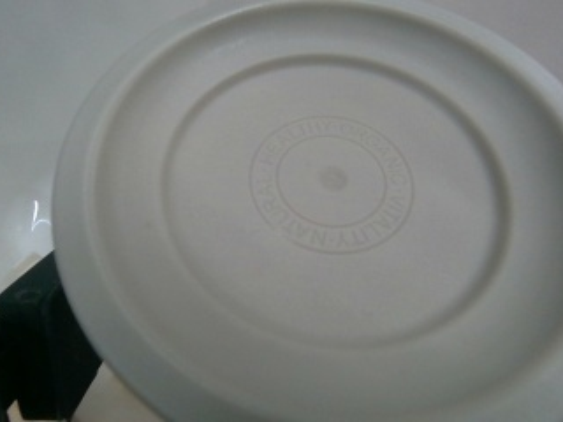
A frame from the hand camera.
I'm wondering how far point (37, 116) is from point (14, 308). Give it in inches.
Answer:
About 3.8 inches
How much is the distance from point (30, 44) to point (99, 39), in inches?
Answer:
About 1.0 inches
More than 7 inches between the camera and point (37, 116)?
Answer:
No
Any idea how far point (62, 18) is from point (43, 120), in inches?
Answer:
About 1.4 inches
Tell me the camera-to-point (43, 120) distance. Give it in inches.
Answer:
About 5.3 inches
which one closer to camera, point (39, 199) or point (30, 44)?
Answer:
Point (30, 44)
